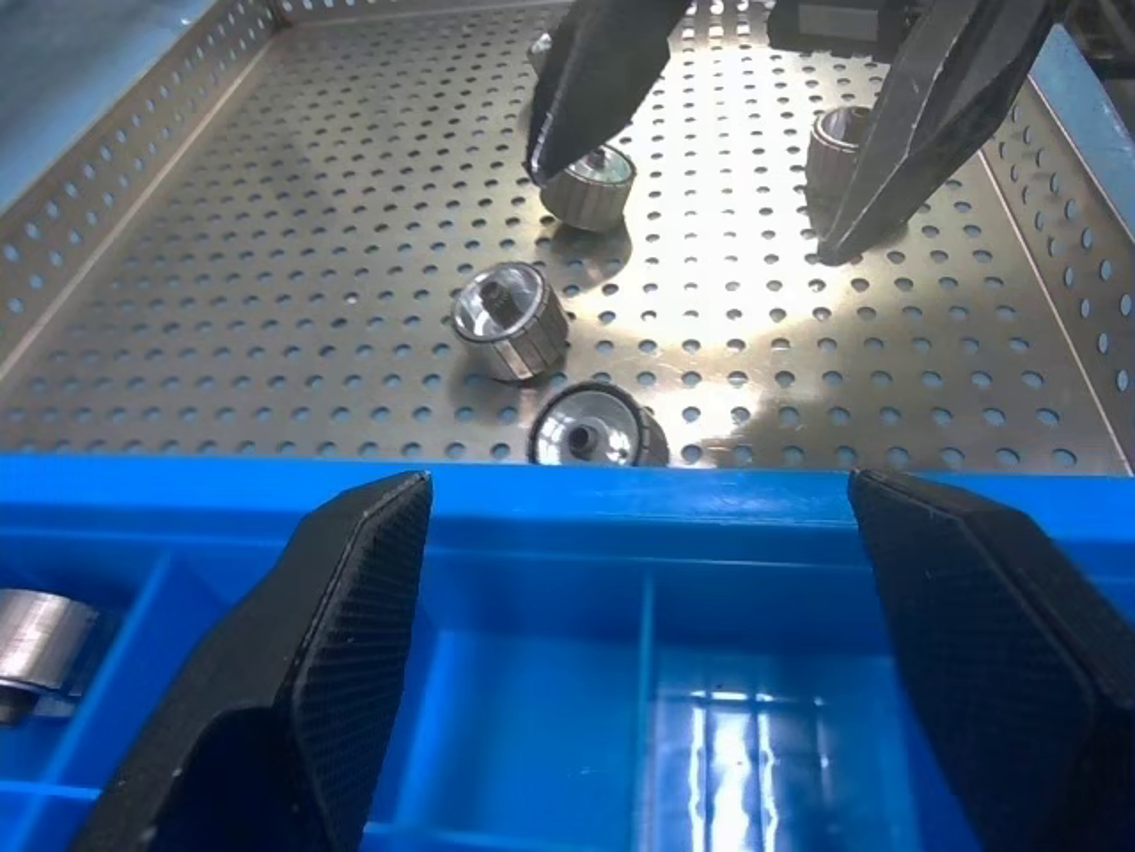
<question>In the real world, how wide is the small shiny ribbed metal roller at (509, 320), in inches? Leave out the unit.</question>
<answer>1.3</answer>
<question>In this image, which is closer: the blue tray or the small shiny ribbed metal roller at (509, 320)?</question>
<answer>blue tray</answer>
